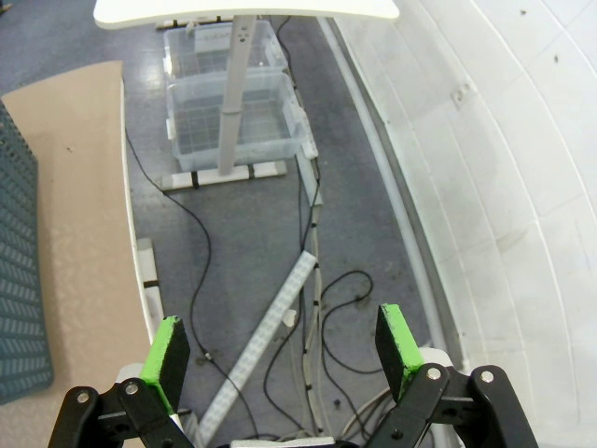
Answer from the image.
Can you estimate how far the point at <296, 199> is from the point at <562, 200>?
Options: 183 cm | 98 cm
98 cm

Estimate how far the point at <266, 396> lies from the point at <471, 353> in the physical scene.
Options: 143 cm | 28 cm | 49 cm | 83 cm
83 cm

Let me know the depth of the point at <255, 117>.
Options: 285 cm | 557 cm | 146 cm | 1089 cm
146 cm

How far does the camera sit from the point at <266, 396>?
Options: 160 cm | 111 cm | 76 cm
111 cm

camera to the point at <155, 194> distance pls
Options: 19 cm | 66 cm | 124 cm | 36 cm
124 cm

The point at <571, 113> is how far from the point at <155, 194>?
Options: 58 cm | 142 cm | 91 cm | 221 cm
142 cm

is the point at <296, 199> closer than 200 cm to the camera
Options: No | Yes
Yes

